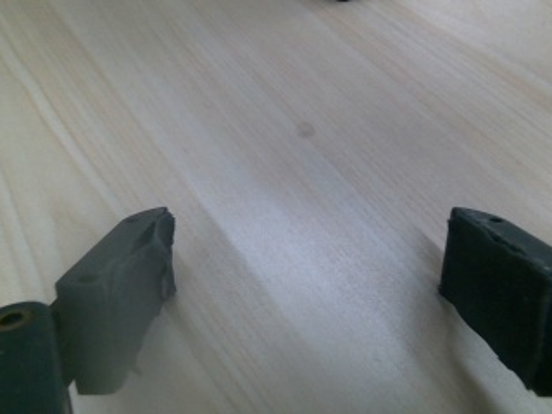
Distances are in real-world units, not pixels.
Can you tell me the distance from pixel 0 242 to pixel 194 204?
0.194ft

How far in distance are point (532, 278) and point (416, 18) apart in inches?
4.77

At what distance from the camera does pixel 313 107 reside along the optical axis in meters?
0.131

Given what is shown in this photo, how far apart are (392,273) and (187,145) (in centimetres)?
7.6

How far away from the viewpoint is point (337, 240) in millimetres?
109

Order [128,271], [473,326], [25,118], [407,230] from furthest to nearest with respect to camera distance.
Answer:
[25,118]
[407,230]
[473,326]
[128,271]

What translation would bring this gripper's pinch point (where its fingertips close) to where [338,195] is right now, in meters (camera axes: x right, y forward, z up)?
(0.011, 0.003, 0.010)

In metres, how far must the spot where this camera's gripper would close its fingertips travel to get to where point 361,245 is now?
0.018

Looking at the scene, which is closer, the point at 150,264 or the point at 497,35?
the point at 150,264

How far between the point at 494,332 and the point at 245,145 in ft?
0.283

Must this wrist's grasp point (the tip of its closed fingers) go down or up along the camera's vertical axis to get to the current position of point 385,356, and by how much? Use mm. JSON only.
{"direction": "down", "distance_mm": 32}

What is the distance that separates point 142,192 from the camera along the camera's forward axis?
4.65 inches

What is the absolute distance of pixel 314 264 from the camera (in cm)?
10.6

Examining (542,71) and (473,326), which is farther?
(542,71)

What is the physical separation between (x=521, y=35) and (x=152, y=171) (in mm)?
146

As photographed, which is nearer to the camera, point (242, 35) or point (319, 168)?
point (319, 168)

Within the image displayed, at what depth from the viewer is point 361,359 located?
95 mm

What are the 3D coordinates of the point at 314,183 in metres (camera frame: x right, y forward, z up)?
(0.012, 0.118, 0.007)

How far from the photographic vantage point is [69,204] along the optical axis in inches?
4.61

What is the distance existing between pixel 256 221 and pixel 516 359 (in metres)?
0.071

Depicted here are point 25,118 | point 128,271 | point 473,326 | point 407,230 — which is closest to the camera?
point 128,271

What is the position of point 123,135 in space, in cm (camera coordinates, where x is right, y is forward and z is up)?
(-5.2, 12.8, 2.5)

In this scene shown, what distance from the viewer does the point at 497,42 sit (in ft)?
0.466

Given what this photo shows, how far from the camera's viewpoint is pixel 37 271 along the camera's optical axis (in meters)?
0.107

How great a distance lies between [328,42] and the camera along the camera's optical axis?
14.4 centimetres

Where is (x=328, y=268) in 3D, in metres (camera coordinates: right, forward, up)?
(0.015, 0.106, -0.017)

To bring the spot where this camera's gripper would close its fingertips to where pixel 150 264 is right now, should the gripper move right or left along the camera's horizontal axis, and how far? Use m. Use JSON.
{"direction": "left", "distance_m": 0.032}
